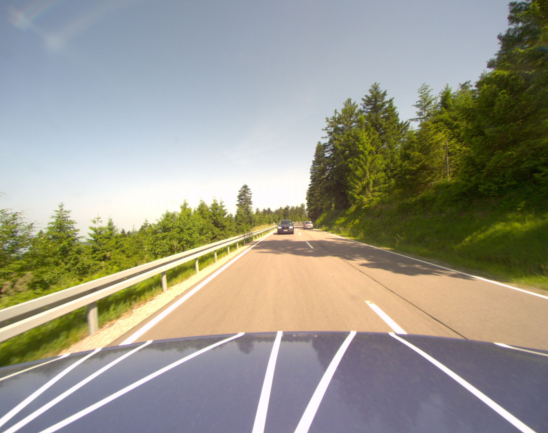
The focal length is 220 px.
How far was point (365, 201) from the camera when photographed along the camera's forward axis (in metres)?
26.3

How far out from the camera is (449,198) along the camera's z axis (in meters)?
12.5

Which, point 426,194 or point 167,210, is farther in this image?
point 167,210

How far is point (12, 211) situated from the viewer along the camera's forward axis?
30.1 ft

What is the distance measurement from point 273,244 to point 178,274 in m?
9.51

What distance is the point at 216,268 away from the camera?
27.0 feet

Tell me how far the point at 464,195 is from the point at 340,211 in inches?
1174

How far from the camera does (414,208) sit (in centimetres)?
1547

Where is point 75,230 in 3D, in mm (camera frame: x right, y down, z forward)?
(-19742, 1450, 22229)

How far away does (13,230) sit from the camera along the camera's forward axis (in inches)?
332

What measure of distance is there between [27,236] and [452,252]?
18.8 meters

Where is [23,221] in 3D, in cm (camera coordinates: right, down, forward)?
(-1080, 21, 969)

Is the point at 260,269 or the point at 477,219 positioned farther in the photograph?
the point at 477,219

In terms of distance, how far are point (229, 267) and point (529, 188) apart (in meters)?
13.0

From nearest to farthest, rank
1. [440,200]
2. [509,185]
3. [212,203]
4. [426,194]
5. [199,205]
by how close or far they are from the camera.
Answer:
[509,185]
[440,200]
[426,194]
[199,205]
[212,203]

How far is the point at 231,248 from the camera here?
12.5 m

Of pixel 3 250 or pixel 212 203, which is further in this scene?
pixel 212 203

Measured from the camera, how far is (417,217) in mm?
14942

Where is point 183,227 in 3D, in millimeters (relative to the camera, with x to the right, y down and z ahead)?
(-11081, 1417, 26782)

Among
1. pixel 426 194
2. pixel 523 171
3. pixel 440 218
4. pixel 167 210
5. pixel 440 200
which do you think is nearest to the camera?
pixel 523 171

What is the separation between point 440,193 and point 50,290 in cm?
2293

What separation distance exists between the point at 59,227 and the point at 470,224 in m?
31.3

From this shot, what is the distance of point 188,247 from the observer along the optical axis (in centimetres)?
2867
